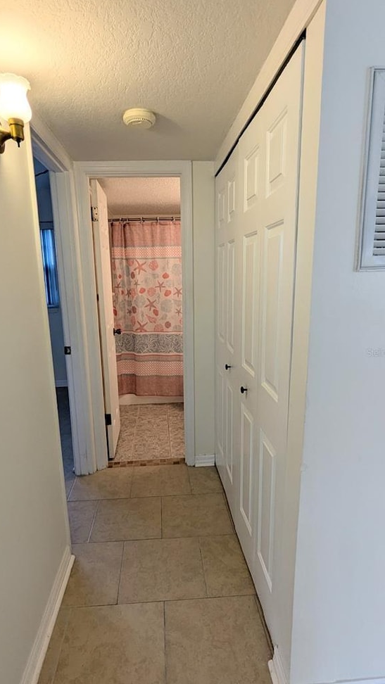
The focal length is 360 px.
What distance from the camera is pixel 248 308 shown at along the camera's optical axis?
156 cm

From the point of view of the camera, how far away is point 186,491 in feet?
7.60

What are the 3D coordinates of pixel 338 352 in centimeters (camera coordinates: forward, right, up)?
(94, 38, -3)

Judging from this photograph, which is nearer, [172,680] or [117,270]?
[172,680]

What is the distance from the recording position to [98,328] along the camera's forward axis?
7.91ft

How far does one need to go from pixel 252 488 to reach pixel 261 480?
16 centimetres

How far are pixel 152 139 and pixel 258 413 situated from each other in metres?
1.47

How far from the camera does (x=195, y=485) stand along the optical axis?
2391 mm

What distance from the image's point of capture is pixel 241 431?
175 centimetres

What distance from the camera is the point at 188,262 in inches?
94.2

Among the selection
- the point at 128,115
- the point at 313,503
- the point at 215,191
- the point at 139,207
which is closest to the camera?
the point at 313,503

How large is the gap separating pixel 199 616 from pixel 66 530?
74 cm

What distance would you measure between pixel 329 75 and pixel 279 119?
31 cm

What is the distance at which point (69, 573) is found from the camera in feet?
5.44

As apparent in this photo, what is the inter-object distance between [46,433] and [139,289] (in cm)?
247

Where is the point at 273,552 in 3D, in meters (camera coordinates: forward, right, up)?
(1.29, 0.29, -0.77)

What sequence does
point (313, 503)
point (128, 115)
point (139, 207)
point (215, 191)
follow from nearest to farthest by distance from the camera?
point (313, 503) → point (128, 115) → point (215, 191) → point (139, 207)

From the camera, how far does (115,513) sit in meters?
2.10

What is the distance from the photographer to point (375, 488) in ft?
3.37

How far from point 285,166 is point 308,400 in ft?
2.25

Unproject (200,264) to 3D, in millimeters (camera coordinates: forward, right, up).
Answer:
(2404, 53, 512)

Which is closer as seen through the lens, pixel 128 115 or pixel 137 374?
pixel 128 115

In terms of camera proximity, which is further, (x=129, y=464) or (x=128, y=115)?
(x=129, y=464)
